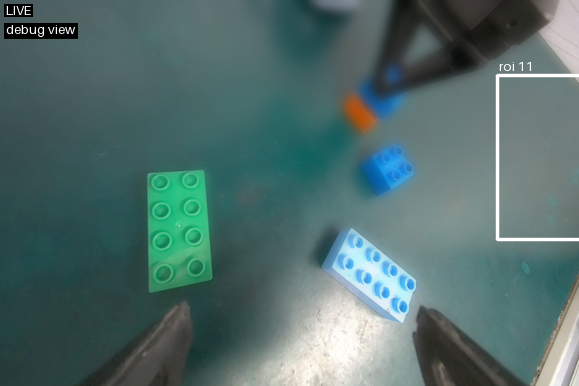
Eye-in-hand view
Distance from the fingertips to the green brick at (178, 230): 9.0 centimetres.
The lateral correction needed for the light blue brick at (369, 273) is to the right.
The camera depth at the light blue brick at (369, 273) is 16.3 centimetres.
